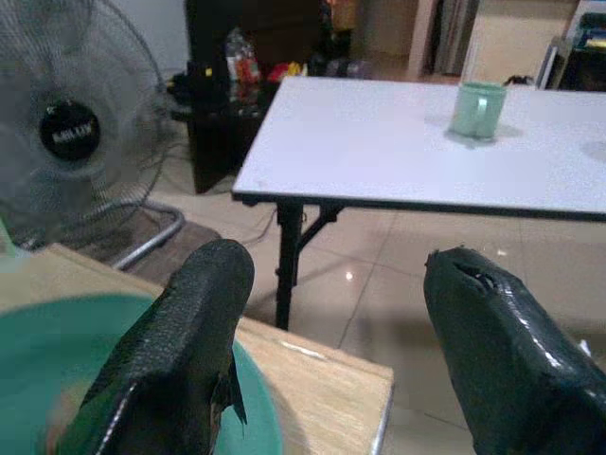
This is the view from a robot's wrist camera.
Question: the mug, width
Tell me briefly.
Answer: Maybe 0.076 meters.

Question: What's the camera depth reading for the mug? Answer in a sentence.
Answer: I'd say 0.621 meters.

